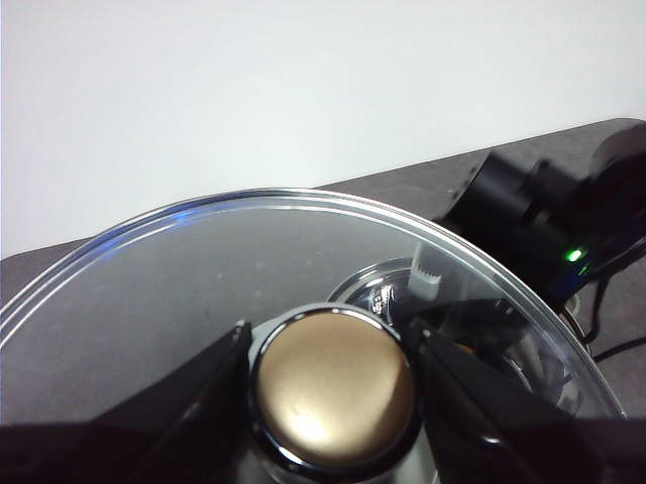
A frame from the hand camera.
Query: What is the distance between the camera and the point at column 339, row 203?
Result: 8.8 inches
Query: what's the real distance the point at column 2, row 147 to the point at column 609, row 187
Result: 30.6 inches
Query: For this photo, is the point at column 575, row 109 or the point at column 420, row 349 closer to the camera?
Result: the point at column 420, row 349
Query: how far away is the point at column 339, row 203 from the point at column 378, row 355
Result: 4.7 inches
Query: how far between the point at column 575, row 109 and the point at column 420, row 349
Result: 42.5 inches
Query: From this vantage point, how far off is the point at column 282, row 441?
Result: 4.0 inches
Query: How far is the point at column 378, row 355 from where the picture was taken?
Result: 4.4 inches
